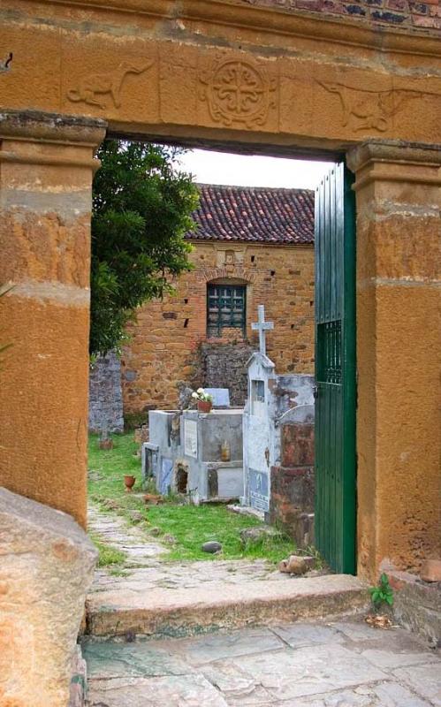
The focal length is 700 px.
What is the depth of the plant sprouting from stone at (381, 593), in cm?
404.7
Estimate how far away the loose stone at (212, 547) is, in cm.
769.3
